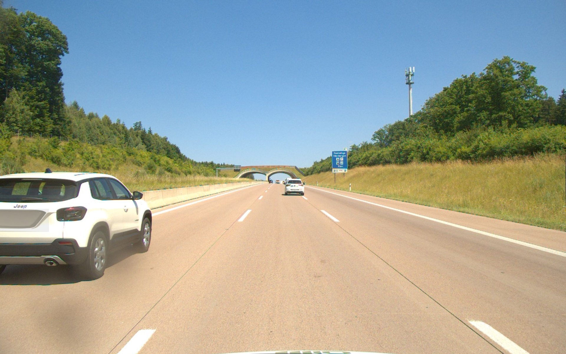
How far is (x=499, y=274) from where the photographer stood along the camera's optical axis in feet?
25.4

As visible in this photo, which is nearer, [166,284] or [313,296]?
[313,296]

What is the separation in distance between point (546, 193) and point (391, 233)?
1308 centimetres

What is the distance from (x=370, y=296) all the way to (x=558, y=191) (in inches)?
790

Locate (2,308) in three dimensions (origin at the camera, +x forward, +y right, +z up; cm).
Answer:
(466, -280, -125)

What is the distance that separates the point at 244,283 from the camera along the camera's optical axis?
685 centimetres

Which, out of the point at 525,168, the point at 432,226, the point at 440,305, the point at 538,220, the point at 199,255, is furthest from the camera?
the point at 525,168

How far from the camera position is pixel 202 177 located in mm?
44245

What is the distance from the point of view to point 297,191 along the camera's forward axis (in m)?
41.1

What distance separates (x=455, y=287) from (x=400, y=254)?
2.97 meters

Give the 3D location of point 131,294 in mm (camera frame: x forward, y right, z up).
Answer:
(6260, -2048, -1505)

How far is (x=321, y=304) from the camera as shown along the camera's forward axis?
5.78 m

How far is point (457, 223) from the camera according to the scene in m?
16.5

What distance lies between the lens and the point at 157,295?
624 centimetres

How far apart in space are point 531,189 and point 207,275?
2239cm

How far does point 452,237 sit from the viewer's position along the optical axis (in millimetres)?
12633

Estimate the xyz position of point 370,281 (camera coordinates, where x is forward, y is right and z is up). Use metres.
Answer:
(7.14, 1.25, -1.53)

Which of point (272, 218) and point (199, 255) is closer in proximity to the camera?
point (199, 255)

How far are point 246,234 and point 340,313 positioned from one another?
7.42 metres

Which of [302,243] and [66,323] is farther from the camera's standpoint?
[302,243]

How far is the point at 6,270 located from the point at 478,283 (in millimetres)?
6071

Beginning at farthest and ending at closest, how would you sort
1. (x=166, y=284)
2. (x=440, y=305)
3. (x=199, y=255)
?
(x=199, y=255), (x=166, y=284), (x=440, y=305)

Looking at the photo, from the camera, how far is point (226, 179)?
58.9 meters
